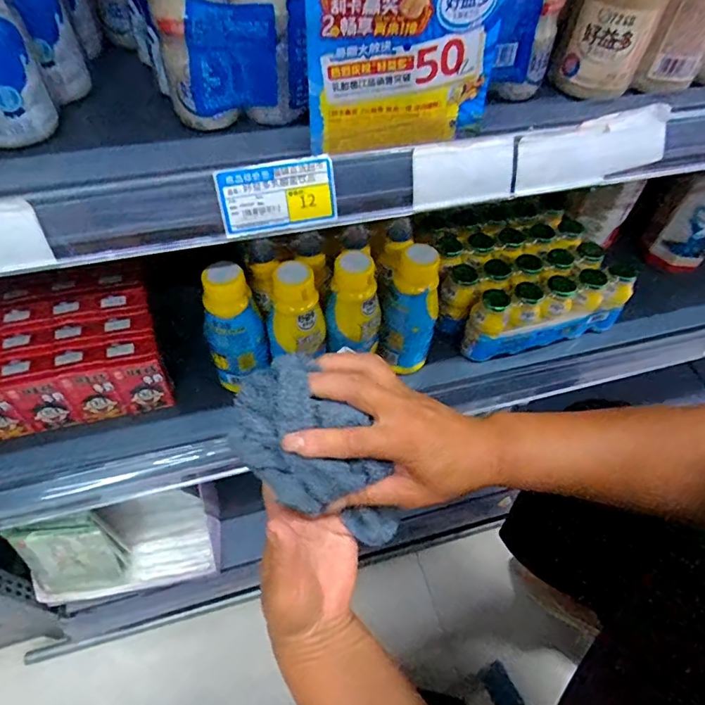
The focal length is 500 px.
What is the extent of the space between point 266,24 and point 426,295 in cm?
29.9

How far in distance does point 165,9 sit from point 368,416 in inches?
10.69

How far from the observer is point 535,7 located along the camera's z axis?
31.3 centimetres

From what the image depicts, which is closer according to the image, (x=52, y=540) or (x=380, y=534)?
(x=380, y=534)

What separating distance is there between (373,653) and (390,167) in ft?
1.160

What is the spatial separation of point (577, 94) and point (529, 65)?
50 millimetres

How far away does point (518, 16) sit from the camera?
1.031 ft

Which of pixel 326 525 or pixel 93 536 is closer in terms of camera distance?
pixel 326 525

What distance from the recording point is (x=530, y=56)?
1.111 ft

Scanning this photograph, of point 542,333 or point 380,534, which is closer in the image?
point 380,534

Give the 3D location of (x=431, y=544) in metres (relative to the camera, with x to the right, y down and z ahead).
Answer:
(0.148, 0.360, 0.932)

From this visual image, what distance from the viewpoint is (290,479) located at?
0.333 meters

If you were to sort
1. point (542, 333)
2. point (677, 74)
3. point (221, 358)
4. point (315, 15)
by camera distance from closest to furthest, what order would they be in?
point (315, 15) → point (677, 74) → point (221, 358) → point (542, 333)

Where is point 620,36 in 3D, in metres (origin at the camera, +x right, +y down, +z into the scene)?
(0.177, -0.208, 0.328)

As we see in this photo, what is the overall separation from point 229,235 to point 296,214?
4.5 centimetres

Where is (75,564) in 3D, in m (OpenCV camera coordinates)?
(-0.370, 0.284, 0.666)

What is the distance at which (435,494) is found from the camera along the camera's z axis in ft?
1.198

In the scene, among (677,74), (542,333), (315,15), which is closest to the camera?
(315,15)

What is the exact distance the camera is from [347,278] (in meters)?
0.497

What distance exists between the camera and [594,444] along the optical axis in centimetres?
38.8

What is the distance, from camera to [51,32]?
0.307m

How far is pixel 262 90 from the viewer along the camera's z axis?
1.018ft
